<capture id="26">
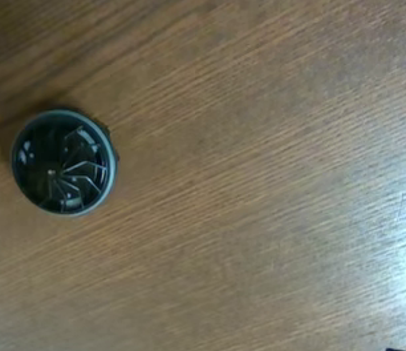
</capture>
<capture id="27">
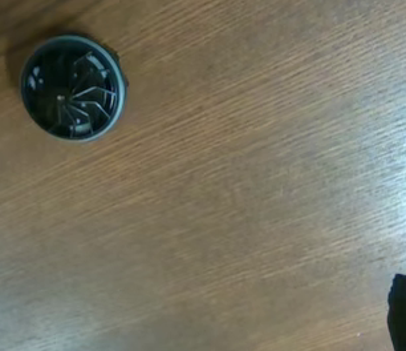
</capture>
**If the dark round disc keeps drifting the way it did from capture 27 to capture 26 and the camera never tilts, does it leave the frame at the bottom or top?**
Bottom.

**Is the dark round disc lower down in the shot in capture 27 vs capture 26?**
No.

